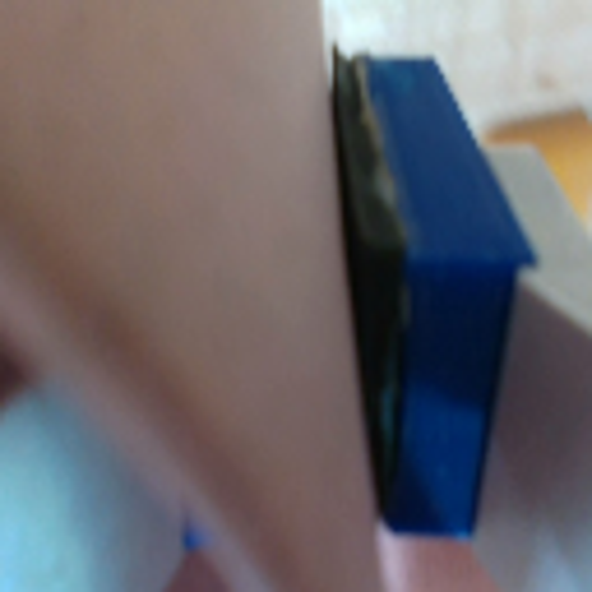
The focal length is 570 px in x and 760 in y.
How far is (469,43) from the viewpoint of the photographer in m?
0.215

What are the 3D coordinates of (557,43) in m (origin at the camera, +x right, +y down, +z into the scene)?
(0.100, -0.072, 0.221)

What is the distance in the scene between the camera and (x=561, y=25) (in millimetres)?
218

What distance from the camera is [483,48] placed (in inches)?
8.53

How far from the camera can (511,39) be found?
0.217m

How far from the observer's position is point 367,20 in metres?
0.205

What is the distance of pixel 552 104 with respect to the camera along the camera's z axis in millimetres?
232

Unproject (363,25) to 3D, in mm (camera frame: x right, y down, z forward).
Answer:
(24, -72, 205)

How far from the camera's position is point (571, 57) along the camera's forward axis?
0.737 feet

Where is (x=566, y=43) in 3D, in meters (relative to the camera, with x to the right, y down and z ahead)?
(0.104, -0.072, 0.222)

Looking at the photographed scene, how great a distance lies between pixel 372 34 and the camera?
20.7 cm

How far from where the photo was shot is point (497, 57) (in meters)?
0.219
